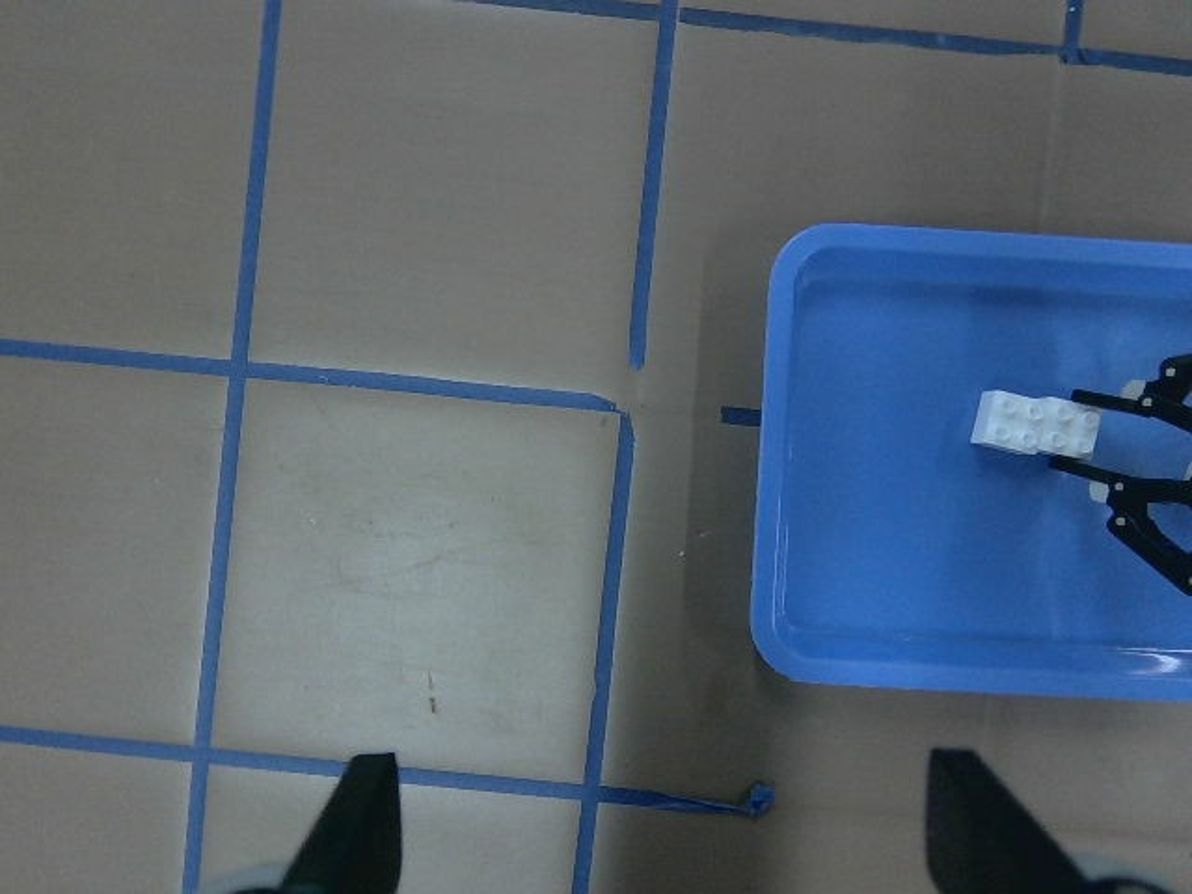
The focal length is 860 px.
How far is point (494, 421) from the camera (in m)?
0.525
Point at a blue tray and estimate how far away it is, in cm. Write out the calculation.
Location: (924, 559)
Edge pixels: (969, 690), (993, 233)
Size in the image = √((993 − 969)² + (690 − 233)²) = 458 px
Physical size ≈ 26.2 cm
Distance from the camera = focal length × physical size ÷ size in the image = 860 × 26.2 ÷ 458 = 49.2 cm
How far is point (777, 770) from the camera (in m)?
0.526
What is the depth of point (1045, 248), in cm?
49.2
